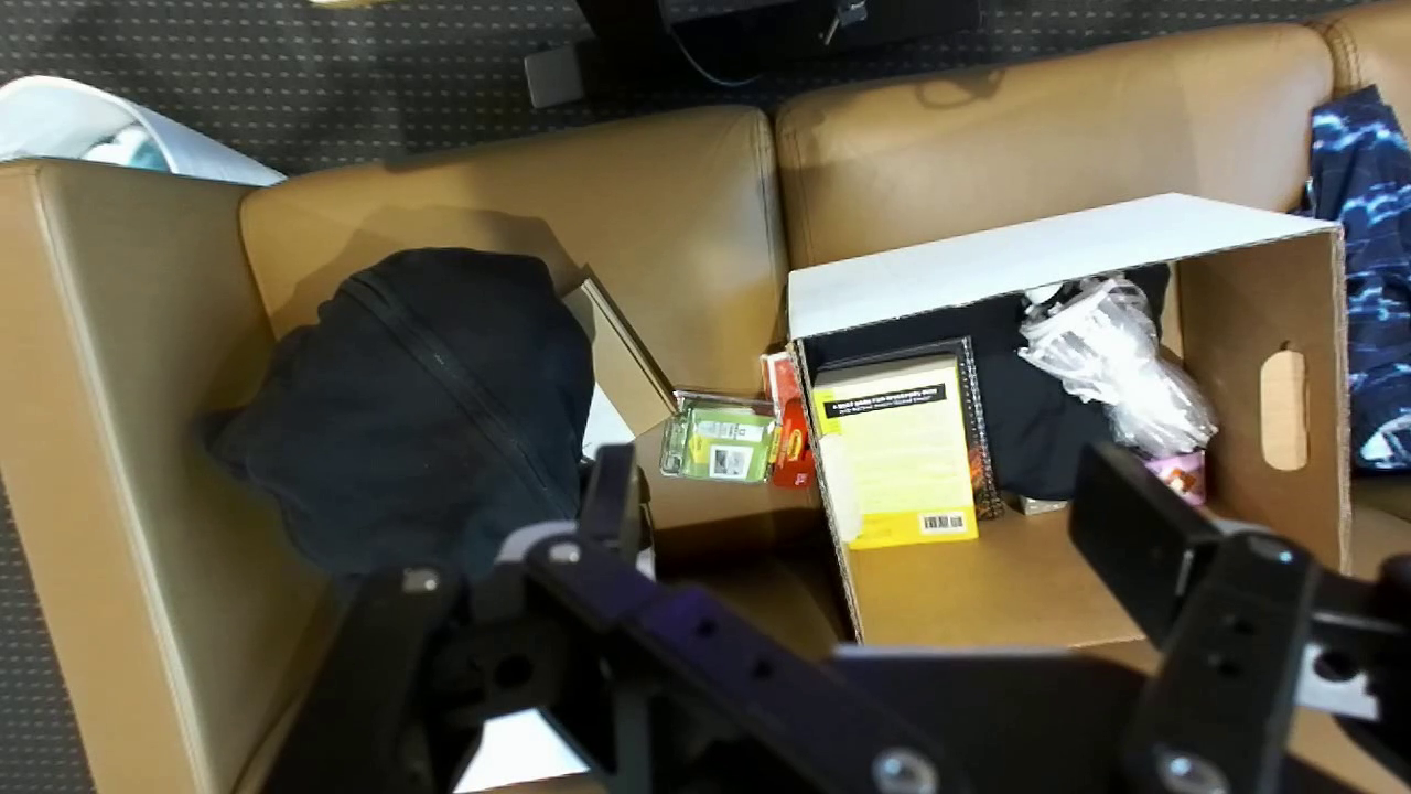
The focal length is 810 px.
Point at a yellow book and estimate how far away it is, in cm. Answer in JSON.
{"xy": [900, 453], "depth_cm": 82.6}
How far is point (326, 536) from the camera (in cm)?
65.7
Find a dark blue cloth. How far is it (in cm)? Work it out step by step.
Pixel: (1372, 253)
Edge pixels: (1353, 92), (1353, 465)
Size in the image = 465 − 92 = 373 px
True size ≈ 39.6 cm
Depth = focal length × true size / size in the image = 810 × 39.6 / 373 = 86.0 cm
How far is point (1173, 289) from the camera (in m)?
0.82
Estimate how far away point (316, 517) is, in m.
0.66
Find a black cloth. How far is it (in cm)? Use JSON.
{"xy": [1030, 407], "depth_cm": 83.2}
